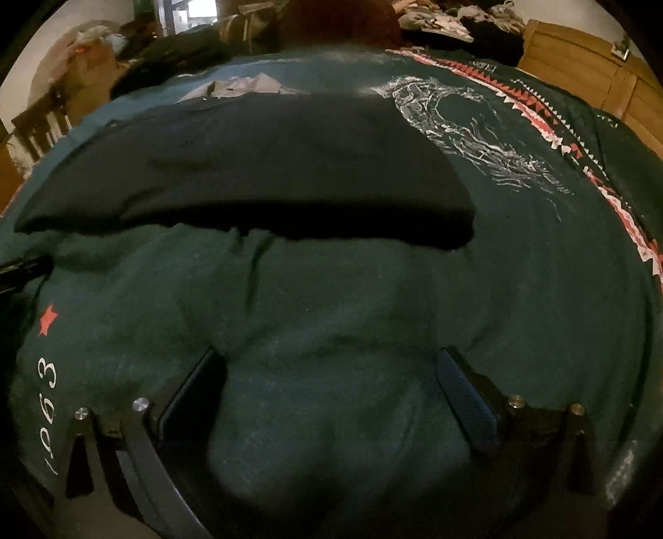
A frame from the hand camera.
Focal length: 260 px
(1) does the camera sit more than 5 in from the pale cloth located at x=249, y=85
Solution: Yes
(2) Which is farther from the spot the photo was taken from, the spot at x=517, y=137 or the spot at x=251, y=76?
Solution: The spot at x=251, y=76
(3) How much deeper does the spot at x=307, y=97 sit in the image than the spot at x=248, y=407 in inches? A rough figure will do.
Solution: About 6 in
(4) Quick one: depth of the spot at x=224, y=297 in inches? A rough figure will do.
Solution: About 4 in
(5) Figure out the depth difference between the spot at x=462, y=163 and the closer spot at x=252, y=170
Answer in inches. A rough figure will do.
Solution: About 1 in
(6) If you stretched a string from the spot at x=252, y=170 straight to the pale cloth located at x=249, y=85, how long would it be in inches? A rough figure will do.
Solution: About 13 in
